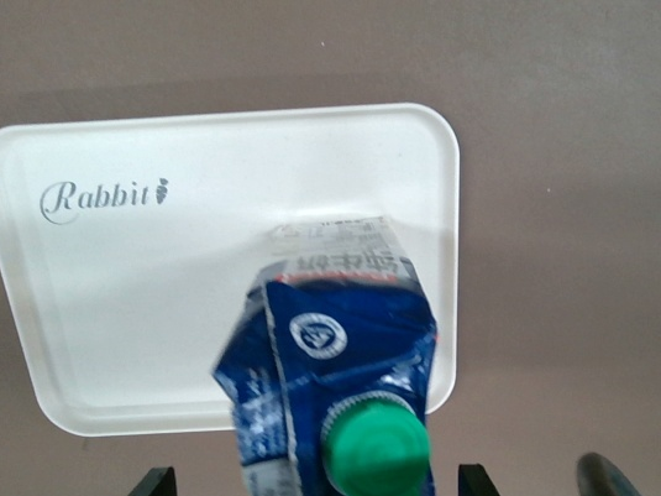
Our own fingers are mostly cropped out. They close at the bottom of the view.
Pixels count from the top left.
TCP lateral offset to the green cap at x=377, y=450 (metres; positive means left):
-0.02
